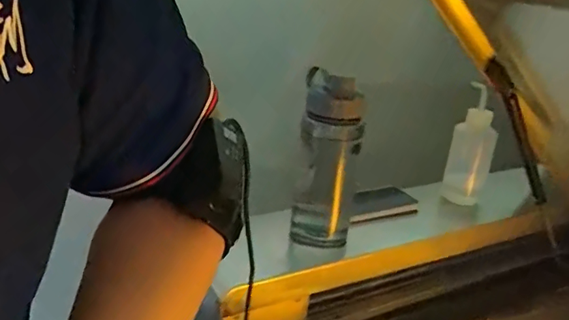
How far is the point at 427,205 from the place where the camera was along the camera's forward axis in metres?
0.843

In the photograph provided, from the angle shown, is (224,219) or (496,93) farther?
(496,93)

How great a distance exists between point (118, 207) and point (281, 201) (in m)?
0.476

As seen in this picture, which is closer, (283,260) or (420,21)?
(420,21)

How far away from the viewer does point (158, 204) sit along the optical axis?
1.052 ft

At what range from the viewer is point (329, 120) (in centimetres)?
66.4

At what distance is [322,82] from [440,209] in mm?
311

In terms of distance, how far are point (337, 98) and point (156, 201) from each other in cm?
38.9

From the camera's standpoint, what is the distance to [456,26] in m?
0.600

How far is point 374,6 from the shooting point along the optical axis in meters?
0.751

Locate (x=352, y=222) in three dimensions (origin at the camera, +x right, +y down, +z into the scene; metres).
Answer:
(0.105, 0.096, 0.793)

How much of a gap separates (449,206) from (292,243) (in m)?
0.294

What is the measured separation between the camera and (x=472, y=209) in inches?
33.63

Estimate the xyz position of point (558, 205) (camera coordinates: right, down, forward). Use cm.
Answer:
(50.5, 8.3, 94.7)

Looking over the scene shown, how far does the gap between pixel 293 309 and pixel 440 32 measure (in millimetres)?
407

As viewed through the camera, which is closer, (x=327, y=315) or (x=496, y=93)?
(x=496, y=93)

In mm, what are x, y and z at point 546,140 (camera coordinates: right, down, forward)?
(390, -29, 767)

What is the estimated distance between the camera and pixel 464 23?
579 millimetres

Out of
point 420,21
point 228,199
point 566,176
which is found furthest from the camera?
point 566,176

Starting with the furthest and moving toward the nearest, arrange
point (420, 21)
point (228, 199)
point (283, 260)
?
point (283, 260) → point (420, 21) → point (228, 199)

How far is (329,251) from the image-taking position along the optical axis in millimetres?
747

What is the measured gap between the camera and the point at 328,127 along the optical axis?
0.697 metres

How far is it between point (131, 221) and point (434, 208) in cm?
63.4
